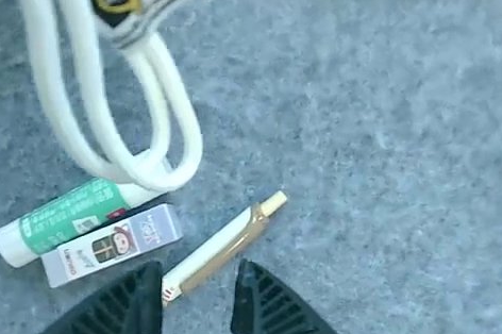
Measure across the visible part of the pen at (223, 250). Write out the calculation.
True span ≈ 1.2 cm
Opposite edges: (213, 236), (230, 258)
Span in the image = sqrt((230 - 213)^2 + (258 - 236)^2) = 28 px
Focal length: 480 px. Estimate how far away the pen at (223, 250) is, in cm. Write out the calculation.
Distance = focal length * true span / span in the image = 480 * 1.2 / 28 = 20.6 cm
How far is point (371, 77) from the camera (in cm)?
20.8
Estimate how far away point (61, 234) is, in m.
0.209
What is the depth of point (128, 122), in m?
0.223
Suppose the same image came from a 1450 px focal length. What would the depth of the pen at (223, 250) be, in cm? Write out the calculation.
Distance = focal length * true span / span in the image = 1450 * 1.2 / 28 = 62.1 cm
